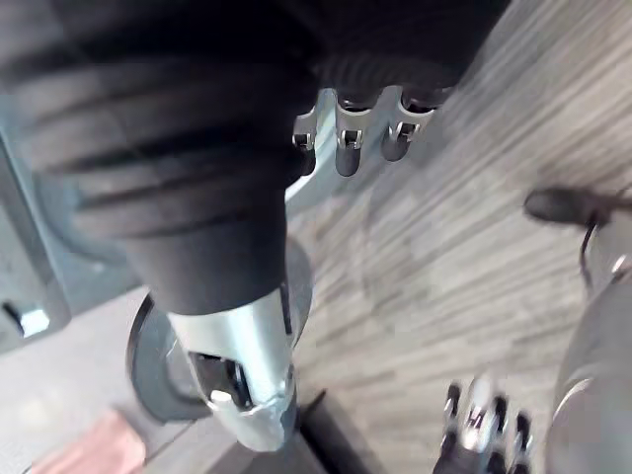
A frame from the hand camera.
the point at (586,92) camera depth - 0.448 meters.
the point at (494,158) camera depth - 0.566 meters.
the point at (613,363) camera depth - 0.209 meters.
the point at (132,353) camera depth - 0.438 meters.
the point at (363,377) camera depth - 1.075 meters.
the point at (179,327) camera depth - 0.067 meters.
